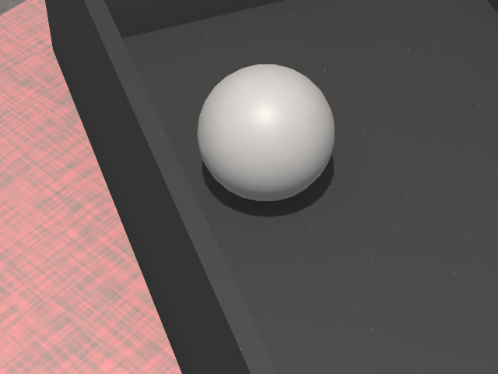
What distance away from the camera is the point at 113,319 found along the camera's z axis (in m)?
0.537

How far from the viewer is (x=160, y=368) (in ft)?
1.701

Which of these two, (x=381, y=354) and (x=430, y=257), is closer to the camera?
(x=381, y=354)

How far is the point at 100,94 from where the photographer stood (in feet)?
1.744

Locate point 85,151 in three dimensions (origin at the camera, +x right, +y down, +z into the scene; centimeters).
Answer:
(-8.6, -1.9, 61.2)

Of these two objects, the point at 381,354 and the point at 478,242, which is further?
the point at 478,242

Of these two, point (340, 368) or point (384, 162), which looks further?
point (384, 162)

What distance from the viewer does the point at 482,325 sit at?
531 millimetres

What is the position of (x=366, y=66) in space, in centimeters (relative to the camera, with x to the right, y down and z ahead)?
(6.6, -6.7, 65.3)

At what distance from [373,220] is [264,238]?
0.178 feet

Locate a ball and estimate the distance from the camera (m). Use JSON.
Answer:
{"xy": [266, 132], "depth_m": 0.536}

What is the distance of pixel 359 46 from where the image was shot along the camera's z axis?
66.5 centimetres

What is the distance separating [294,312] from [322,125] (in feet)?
0.290

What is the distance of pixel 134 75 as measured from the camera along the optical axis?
47.1cm

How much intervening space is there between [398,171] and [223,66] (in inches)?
4.79

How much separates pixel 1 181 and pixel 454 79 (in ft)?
0.824

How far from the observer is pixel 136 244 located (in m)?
0.547

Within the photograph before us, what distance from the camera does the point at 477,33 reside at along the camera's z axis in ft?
2.207
